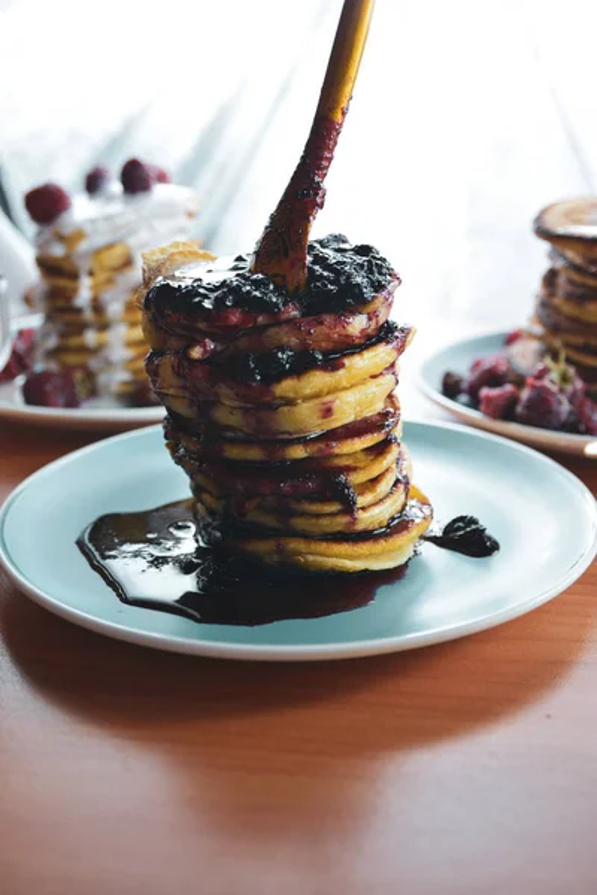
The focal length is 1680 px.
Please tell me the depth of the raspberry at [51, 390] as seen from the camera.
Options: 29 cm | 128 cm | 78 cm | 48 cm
78 cm
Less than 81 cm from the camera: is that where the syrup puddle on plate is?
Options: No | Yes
Yes
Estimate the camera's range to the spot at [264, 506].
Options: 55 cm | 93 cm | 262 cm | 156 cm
55 cm
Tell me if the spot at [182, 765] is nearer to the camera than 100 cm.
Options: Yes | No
Yes
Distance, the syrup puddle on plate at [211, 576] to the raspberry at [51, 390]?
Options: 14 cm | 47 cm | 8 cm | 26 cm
26 cm
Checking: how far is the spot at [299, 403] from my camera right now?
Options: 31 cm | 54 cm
54 cm
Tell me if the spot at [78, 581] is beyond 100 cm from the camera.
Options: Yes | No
No
